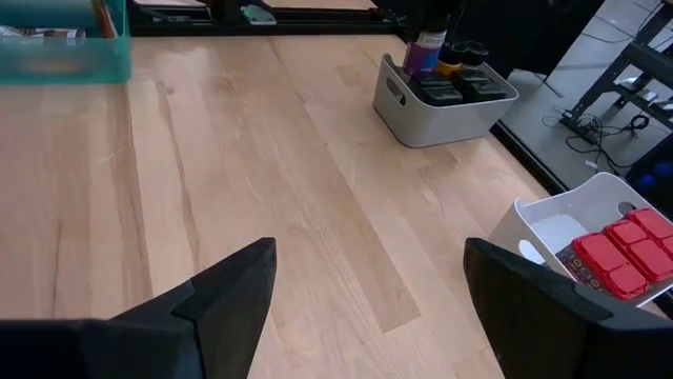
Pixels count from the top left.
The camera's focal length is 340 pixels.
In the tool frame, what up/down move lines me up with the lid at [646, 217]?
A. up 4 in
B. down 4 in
B. down 4 in

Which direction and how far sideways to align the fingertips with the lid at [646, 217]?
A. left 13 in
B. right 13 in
B. right 13 in

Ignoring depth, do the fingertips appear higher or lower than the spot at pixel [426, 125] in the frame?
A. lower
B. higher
A. lower

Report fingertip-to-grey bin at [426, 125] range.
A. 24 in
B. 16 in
B. 16 in

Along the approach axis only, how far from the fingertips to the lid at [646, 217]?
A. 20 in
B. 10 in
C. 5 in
B. 10 in

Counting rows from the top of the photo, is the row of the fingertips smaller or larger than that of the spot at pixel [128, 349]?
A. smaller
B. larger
A. smaller

